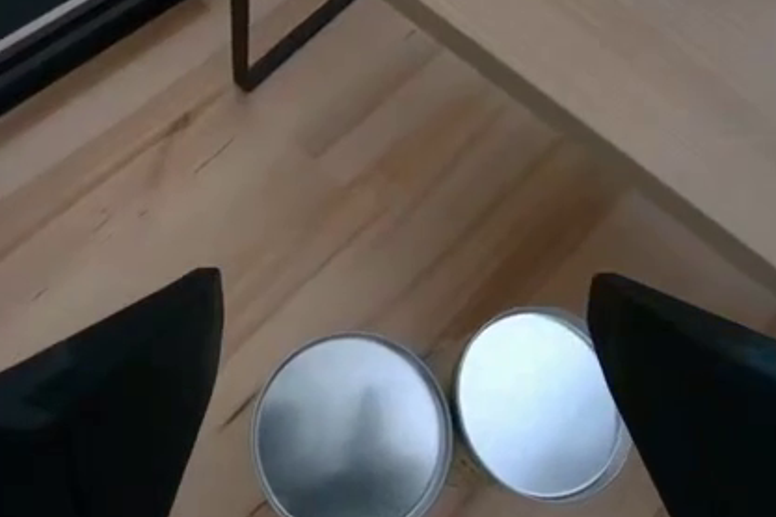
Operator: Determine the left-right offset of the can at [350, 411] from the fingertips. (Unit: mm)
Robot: left: 15 mm
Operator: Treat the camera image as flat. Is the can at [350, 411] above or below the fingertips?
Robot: below
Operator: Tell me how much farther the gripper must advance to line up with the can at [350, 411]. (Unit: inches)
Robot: 2.9 in
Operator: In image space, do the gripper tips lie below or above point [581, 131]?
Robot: below
